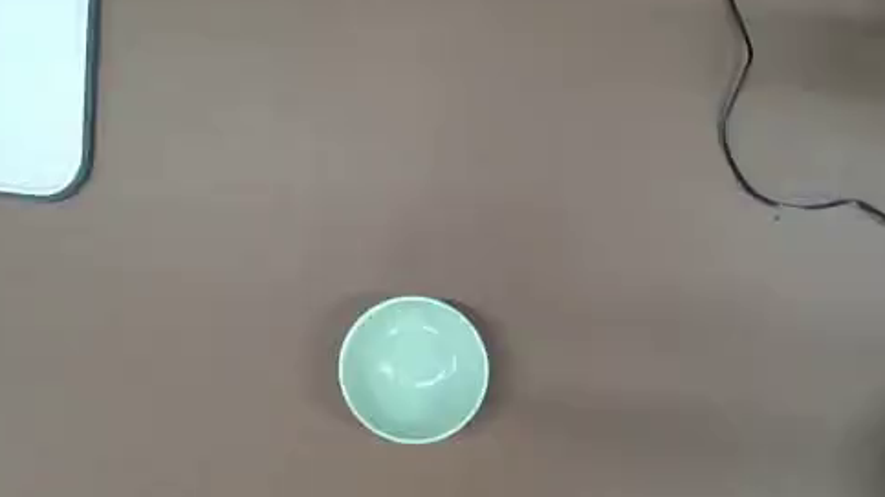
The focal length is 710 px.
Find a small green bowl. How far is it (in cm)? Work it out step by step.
Position in the image: (413, 362)
Edge pixels: (339, 370), (488, 370)
Size in pixels = 488 - 339 = 149 px
True size ≈ 12.6 cm
Depth = focal length * true size / size in pixels = 710 * 12.6 / 149 = 60.0 cm
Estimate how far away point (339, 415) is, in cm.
63.7
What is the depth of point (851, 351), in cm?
59.9
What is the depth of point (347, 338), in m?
0.599
